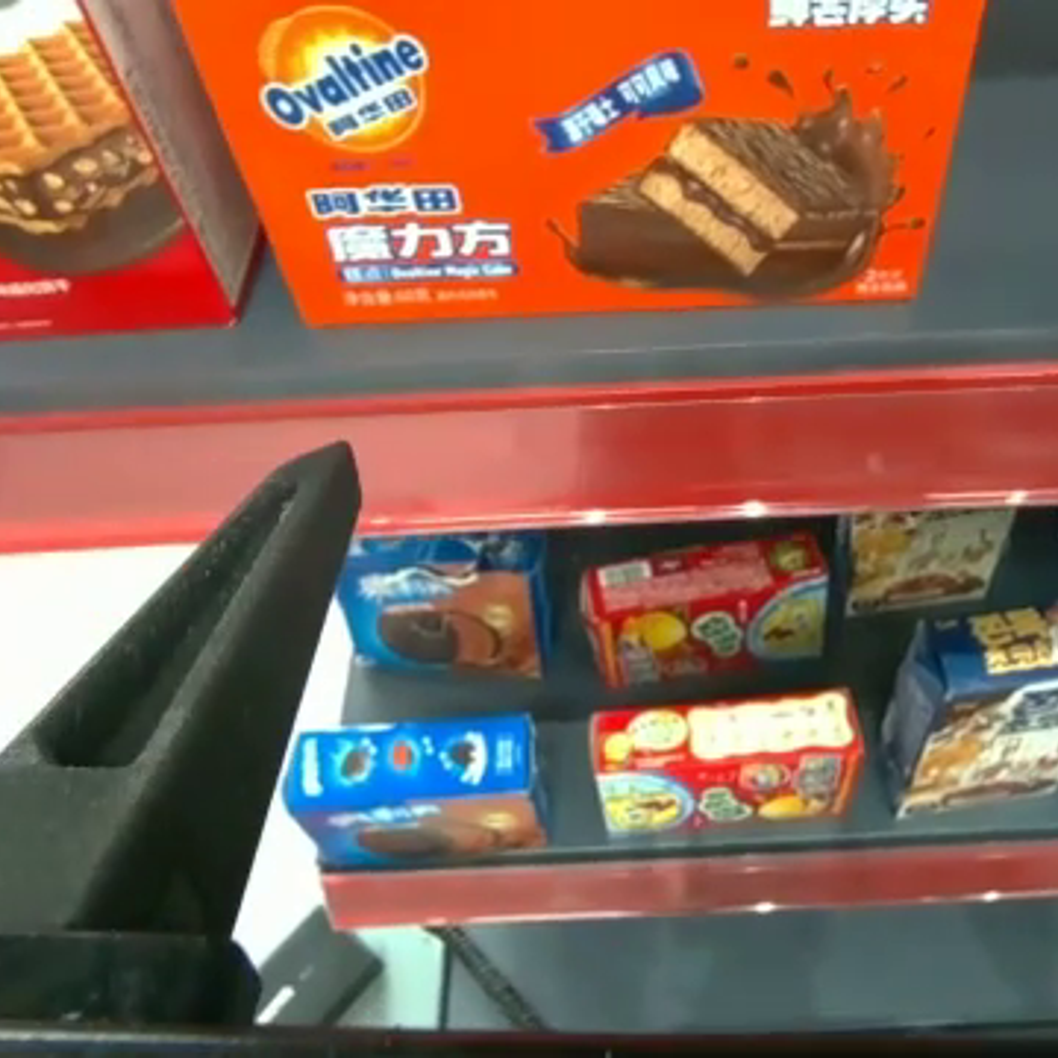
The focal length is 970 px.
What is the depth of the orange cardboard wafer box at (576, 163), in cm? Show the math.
Actual size: about 17.2 cm
Opposite edges: (239, 163), (947, 163)
Apparent size = 947 - 239 = 708 px
Distance from the camera = focal length * actual size / apparent size = 970 * 17.2 / 708 = 23.6 cm
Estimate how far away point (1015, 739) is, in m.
0.538
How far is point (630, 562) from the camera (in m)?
0.610
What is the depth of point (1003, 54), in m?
0.356
